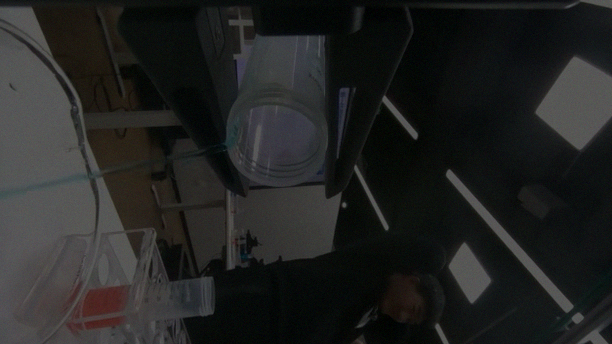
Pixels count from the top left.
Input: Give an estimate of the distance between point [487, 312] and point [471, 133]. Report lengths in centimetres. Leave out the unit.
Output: 205
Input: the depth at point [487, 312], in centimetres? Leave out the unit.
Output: 345
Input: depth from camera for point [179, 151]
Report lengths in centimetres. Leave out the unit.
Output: 345
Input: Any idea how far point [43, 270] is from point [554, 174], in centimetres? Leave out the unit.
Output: 355
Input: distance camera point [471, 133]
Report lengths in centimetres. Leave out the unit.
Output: 367
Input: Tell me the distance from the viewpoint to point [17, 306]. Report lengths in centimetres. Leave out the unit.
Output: 22
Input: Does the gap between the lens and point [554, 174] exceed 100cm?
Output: Yes
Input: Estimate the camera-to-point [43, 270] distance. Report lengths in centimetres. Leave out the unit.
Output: 24
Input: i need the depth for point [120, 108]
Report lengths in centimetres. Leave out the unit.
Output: 232
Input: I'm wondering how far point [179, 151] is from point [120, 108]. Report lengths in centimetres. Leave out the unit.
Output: 116
